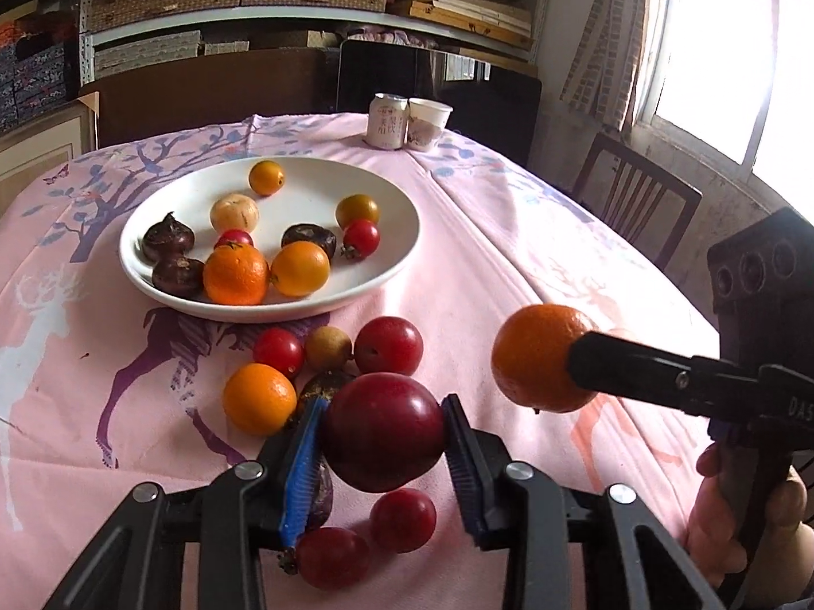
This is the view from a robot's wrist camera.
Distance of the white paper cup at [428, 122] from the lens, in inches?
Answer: 20.2
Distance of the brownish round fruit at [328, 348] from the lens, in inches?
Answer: 7.7
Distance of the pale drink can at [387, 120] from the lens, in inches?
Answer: 19.7
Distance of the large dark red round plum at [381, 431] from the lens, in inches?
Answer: 3.8
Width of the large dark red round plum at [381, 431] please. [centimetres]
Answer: 3.9
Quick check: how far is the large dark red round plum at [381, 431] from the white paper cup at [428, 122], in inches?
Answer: 21.7
